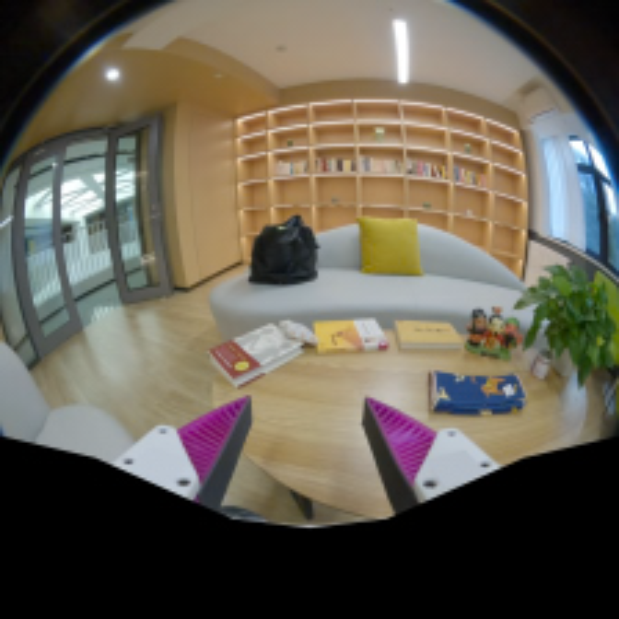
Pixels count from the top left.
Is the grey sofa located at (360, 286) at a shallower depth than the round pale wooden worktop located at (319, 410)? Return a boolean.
False
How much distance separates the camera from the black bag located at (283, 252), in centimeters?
About 121.0 centimeters
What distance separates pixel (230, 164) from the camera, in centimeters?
About 261.2 centimeters
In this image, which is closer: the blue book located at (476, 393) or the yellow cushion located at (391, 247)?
The blue book
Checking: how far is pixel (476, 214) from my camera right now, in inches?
About 92.6 inches
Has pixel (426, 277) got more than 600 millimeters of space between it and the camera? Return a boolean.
True
